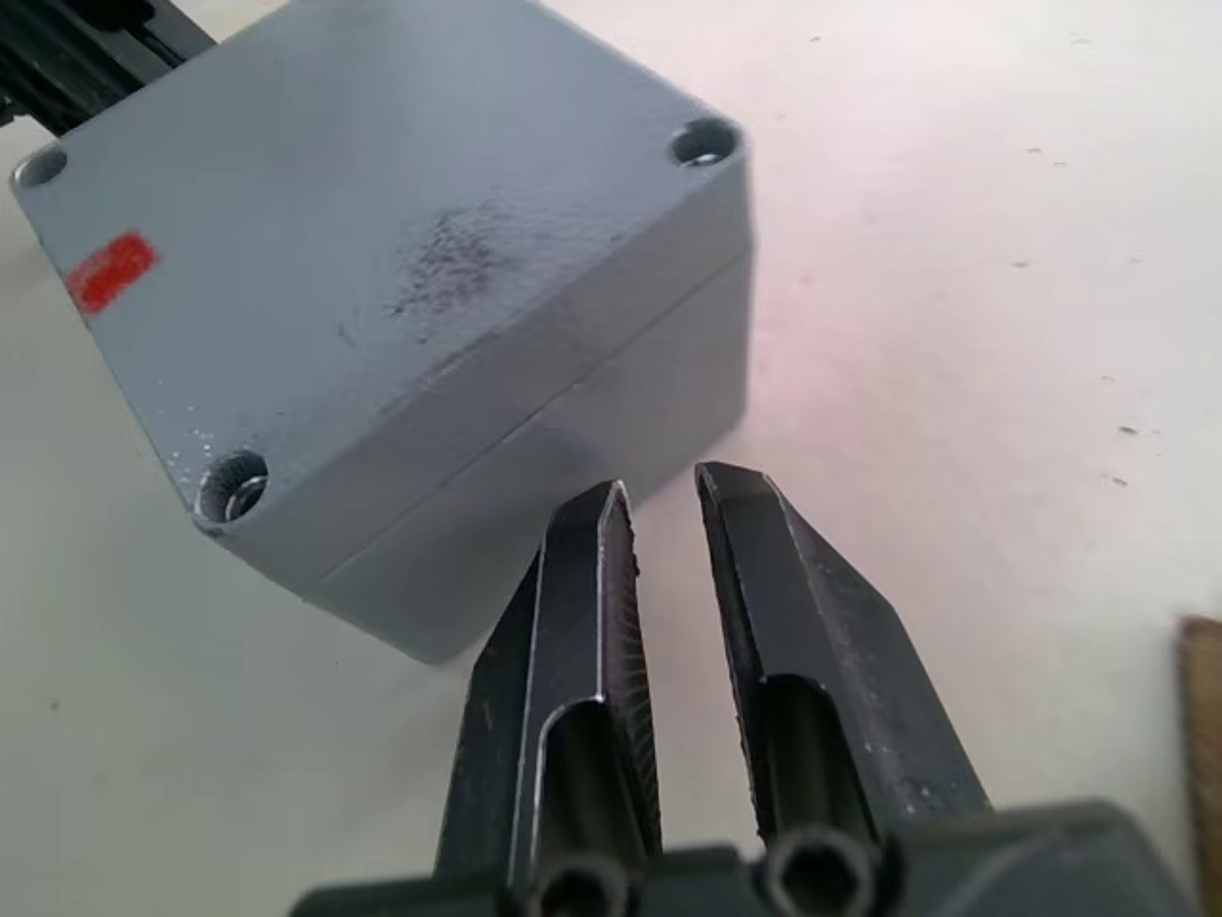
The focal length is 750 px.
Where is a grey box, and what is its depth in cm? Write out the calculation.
Location: (422, 281)
Opposite edges: (157, 454), (720, 120)
Size in pixels = √((720 - 157)² + (454 - 120)²) = 655 px
Physical size ≈ 7.1 cm
Distance = focal length × physical size / size in pixels = 750 × 7.1 / 655 = 8.1 cm
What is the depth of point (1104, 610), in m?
0.111
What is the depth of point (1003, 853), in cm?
4.7
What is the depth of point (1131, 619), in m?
0.110
